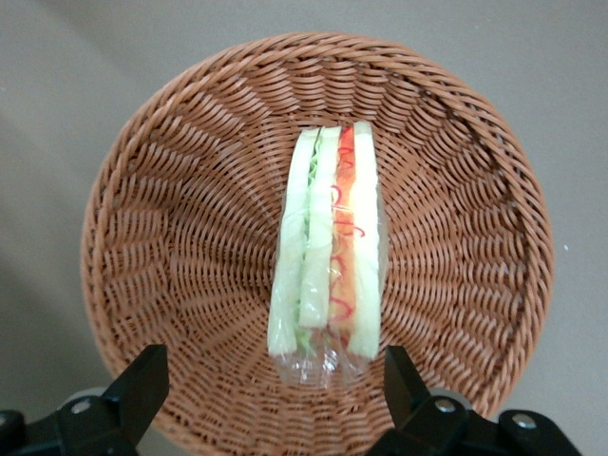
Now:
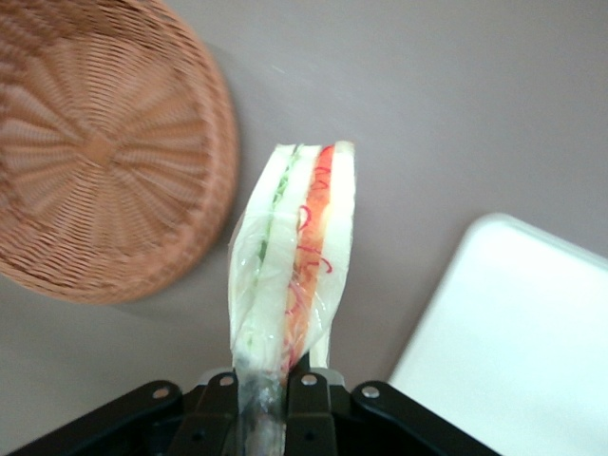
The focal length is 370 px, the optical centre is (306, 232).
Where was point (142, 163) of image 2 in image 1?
hidden
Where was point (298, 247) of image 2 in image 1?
moved
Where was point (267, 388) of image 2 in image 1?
moved
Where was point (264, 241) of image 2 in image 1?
moved
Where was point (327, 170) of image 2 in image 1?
moved
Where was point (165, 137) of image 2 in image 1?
[405, 283]
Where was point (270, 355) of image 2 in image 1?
moved
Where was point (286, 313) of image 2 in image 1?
moved
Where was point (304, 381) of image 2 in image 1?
on the gripper
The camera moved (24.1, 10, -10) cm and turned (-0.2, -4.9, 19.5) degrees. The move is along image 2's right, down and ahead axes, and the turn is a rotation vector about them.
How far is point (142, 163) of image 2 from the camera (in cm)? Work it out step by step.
Same point in image 1: hidden, so can't triangulate
Depth: about 36.7 cm
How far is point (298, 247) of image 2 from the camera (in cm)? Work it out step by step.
Same point in image 1: it moved, so can't triangulate
Depth: about 14.9 cm
